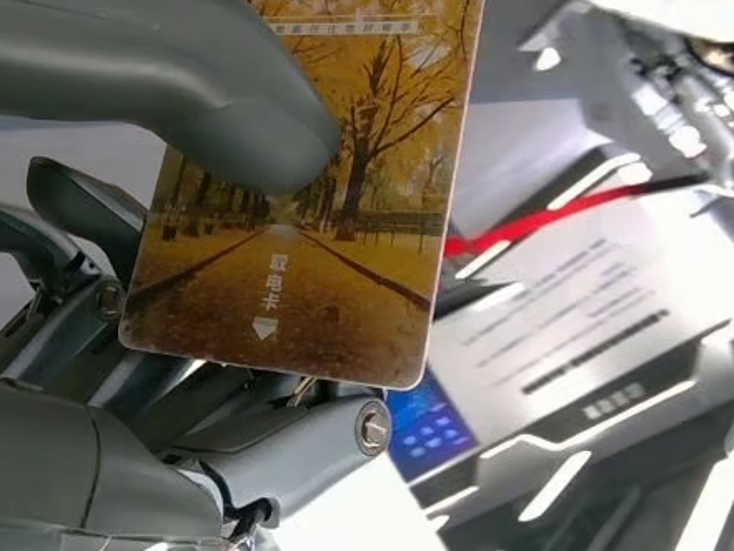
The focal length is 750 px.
Input: Distance from the surface at 634,420 to the surface at 669,393?
Output: 1.5 feet
Input: I need the actual distance from the surface at 619,243 to the surface at 590,405, not the on-screen one.
Output: 5.8 feet
Input: So how far away from us is the surface at 590,405 in this picture?
Output: 26.4 feet
Input: Camera-to-surface at 674,213 range?
Output: 24.3 feet
Input: From the camera, how far is the surface at 634,420?
Output: 25.3 feet
